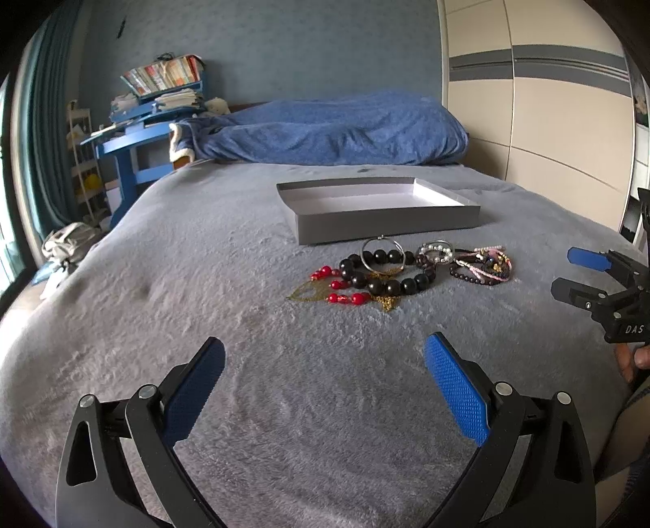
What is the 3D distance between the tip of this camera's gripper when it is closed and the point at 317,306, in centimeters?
6.4

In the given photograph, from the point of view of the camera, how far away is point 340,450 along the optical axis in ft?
0.310

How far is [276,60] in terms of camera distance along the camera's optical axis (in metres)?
1.319

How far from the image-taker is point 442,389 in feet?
0.284

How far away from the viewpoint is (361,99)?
115.7 cm

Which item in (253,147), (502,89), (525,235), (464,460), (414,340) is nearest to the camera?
(464,460)

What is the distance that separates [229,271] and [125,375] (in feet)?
0.475

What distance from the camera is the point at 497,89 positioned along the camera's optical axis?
105.8 centimetres

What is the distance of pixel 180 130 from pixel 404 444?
45.24 inches

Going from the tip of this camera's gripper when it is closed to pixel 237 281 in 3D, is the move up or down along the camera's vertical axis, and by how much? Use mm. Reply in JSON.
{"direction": "up", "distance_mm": 23}

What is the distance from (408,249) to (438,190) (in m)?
0.228

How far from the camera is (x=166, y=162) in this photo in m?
1.494

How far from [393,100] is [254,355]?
1406mm

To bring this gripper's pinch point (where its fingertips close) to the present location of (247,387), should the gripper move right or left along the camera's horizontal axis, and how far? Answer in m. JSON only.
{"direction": "left", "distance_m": 0.044}

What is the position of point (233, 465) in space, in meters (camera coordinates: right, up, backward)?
(-0.042, -0.091, -0.083)

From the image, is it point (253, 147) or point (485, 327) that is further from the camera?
point (253, 147)

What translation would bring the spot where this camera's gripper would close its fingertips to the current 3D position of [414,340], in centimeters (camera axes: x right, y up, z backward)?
(6.2, -1.4, -2.8)

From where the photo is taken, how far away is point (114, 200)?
131.2 cm

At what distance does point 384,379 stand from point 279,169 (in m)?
0.781

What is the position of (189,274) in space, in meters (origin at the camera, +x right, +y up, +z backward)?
(-0.141, -0.007, -0.233)

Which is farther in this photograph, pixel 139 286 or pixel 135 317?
pixel 139 286

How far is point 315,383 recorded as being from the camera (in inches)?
5.16

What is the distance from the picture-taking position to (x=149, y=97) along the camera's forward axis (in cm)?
106.4

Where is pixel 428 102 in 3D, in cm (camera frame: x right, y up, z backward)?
(53.5, 85.6, -100.7)

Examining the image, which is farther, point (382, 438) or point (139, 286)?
point (139, 286)

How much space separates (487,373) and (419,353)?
5.0 cm

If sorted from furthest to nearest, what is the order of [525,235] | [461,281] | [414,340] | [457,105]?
[457,105], [525,235], [461,281], [414,340]
